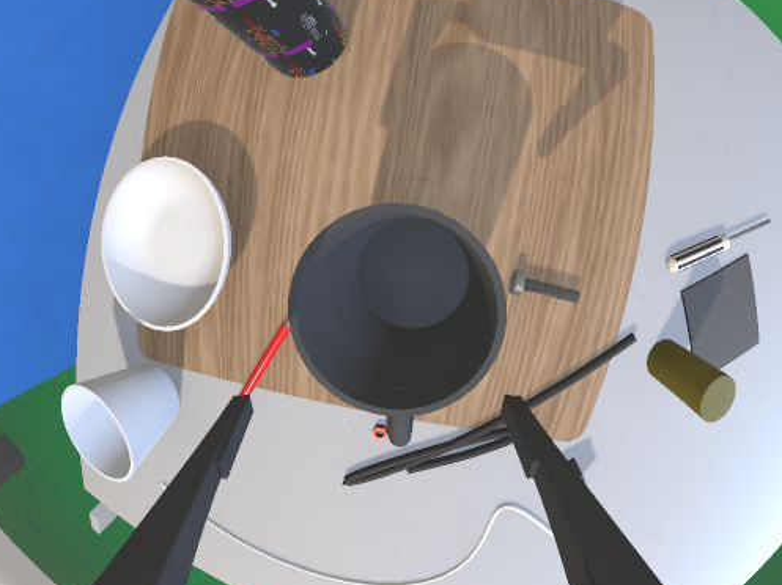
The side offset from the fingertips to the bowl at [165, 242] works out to one hundred fifty-four millimetres left.
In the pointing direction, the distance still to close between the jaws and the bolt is ninety-seven millimetres.
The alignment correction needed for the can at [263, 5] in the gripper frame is forty-seven millimetres left and one hundred forty-nine millimetres up.
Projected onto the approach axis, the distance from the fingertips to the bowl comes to one hundred forty-five millimetres.
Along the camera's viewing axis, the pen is two hundred forty-eight millimetres out.
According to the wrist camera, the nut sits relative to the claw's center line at one hundred seven millimetres down.
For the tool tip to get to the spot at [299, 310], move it twenty-seven millimetres left, twenty-five millimetres up and twenty-one millimetres forward.
